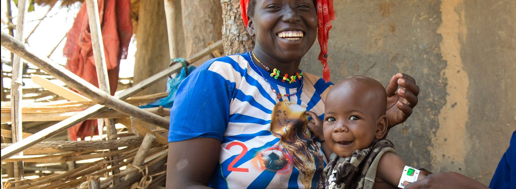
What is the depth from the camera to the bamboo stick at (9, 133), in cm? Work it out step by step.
Opposite edges: (0, 130), (31, 134)
True span across the line of sight ~ 23.0 cm
Span in pixels = sqrt((31 - 0)**2 + (134 - 130)**2) = 31 px
Focal length ~ 420 px
Distance = focal length * true span / span in pixels = 420 * 23.0 / 31 = 311.6 cm
